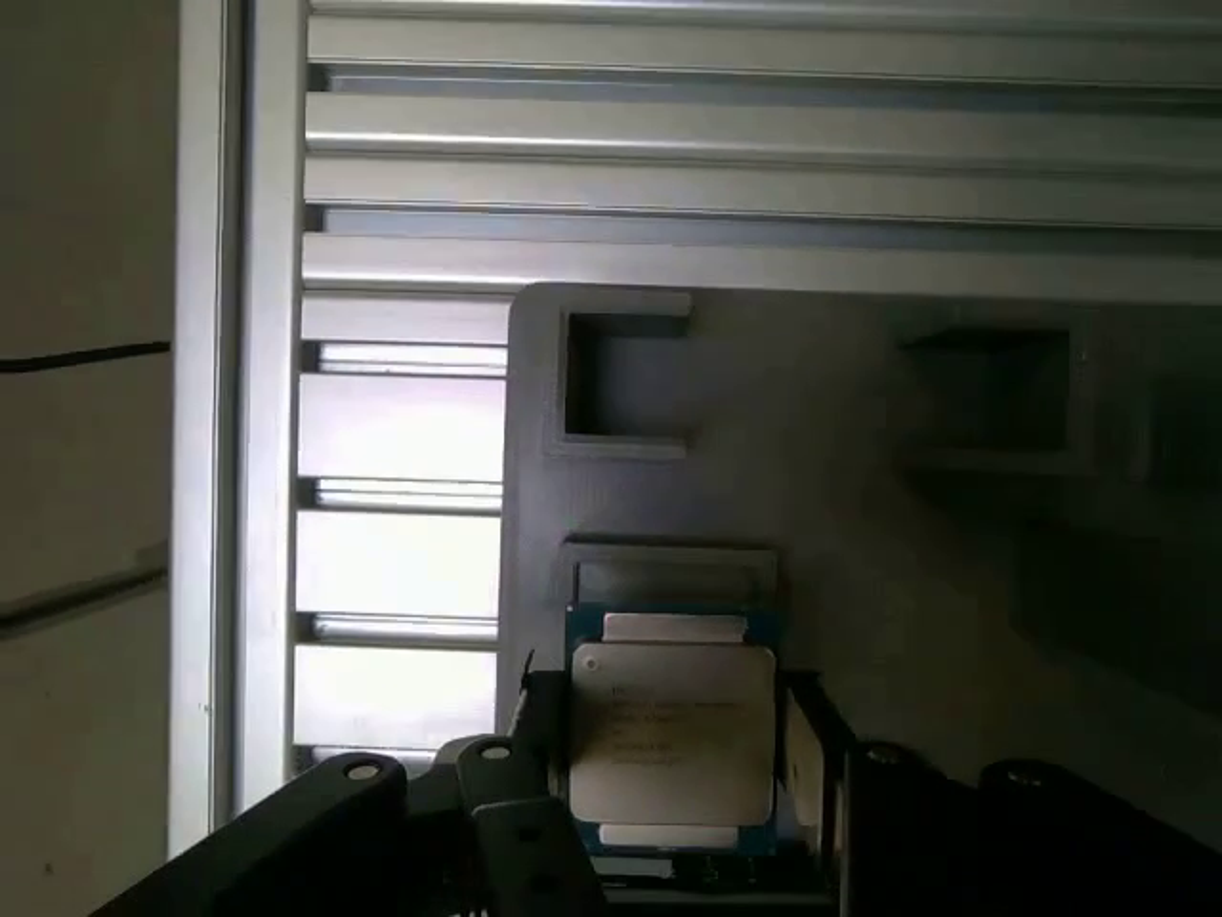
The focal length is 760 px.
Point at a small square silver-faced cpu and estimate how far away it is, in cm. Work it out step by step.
Pixel: (673, 749)
Endpoints: (672, 644), (672, 847)
Size in the image = 847 - 644 = 203 px
True size: about 4.2 cm
Distance = focal length * true size / size in the image = 760 * 4.2 / 203 = 15.7 cm
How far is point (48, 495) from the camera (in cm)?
102.4
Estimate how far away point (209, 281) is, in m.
0.22
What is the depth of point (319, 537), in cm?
21.9
